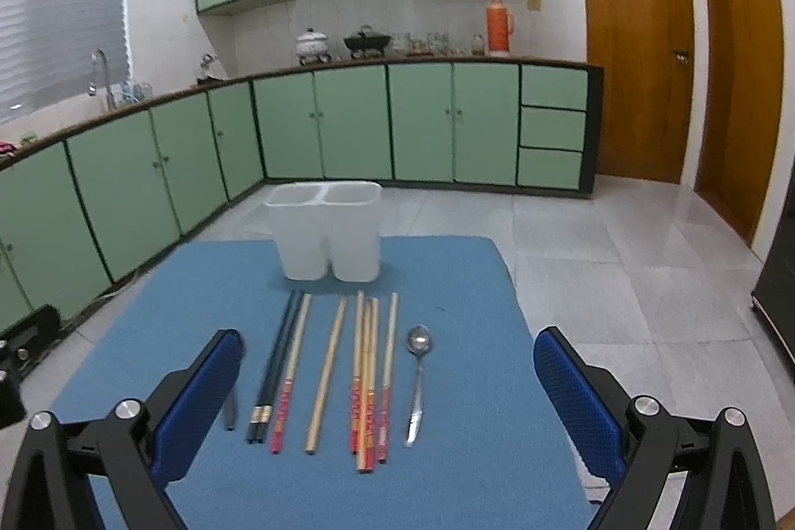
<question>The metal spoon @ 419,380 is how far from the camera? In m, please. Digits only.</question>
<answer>0.335</answer>
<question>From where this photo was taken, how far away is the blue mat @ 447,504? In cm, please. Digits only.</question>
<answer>21.6</answer>
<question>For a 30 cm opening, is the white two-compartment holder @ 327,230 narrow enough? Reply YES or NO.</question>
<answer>YES.</answer>
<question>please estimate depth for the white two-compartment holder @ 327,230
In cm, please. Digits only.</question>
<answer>46.0</answer>
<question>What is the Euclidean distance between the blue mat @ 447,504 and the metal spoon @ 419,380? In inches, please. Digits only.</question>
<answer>5.3</answer>
